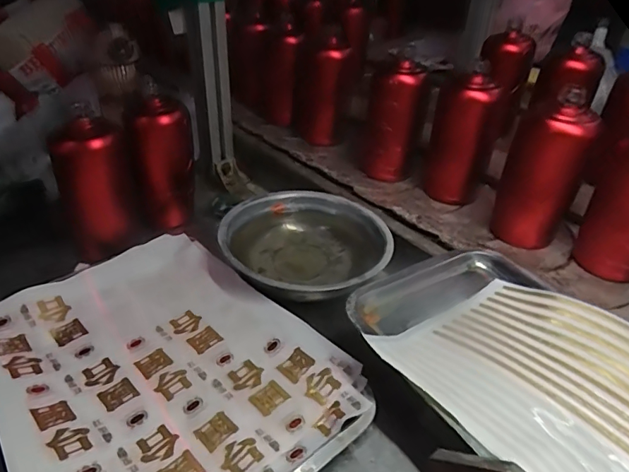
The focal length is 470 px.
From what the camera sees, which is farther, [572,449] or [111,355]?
[111,355]

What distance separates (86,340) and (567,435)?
1.426 feet

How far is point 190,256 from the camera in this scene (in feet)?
1.886

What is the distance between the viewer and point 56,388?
41.0 cm

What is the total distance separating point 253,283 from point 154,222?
0.691 ft

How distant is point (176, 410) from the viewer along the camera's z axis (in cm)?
41.1

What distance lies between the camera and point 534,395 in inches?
16.12

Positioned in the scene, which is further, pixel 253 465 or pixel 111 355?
pixel 111 355

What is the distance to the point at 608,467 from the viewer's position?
35.3cm

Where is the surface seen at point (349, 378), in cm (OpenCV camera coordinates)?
(3.1, 13.0, 43.5)

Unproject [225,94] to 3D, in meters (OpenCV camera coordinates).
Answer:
(-0.137, -0.217, 0.717)

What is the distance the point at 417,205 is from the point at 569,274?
206 mm

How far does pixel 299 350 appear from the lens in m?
0.467

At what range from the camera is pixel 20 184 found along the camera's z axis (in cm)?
66.0

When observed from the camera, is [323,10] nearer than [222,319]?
No

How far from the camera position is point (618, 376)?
416mm

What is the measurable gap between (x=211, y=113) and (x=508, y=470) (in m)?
0.621

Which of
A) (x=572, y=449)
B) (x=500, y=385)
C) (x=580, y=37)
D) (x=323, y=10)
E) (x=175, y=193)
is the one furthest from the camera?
(x=323, y=10)

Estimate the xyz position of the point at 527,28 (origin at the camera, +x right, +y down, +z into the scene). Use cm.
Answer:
(49.1, -48.0, 113.8)

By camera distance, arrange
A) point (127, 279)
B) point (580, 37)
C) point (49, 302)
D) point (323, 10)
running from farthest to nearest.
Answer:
point (323, 10)
point (580, 37)
point (127, 279)
point (49, 302)

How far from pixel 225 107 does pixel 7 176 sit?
344 millimetres

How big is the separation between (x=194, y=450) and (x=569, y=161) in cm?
49.7

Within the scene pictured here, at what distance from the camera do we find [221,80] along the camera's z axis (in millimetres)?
700
